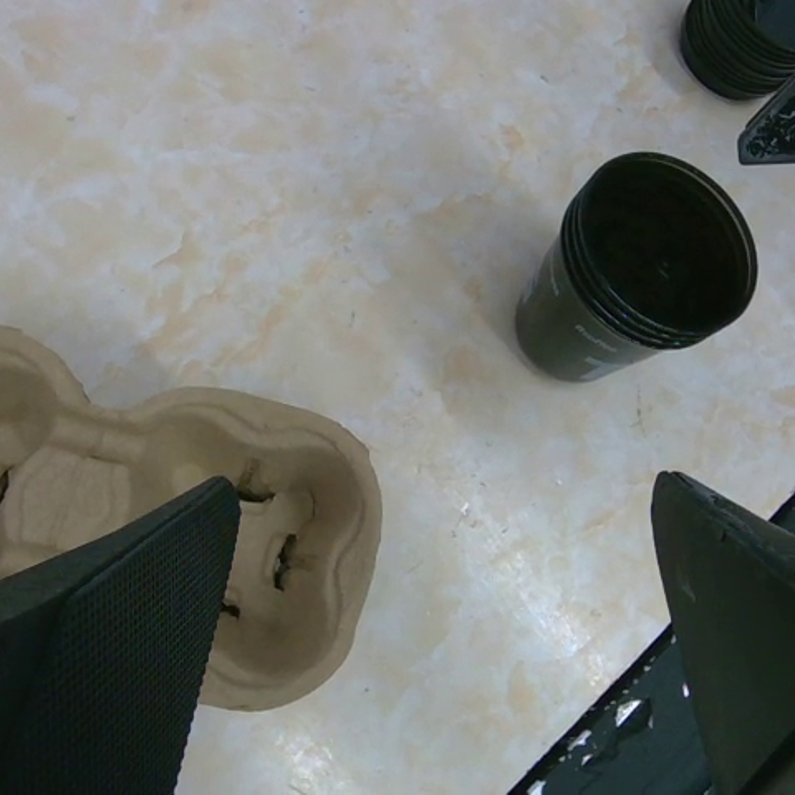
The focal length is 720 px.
What does the black cup at (650, 269) measure across, in m? Leave out the unit. Answer: 0.084
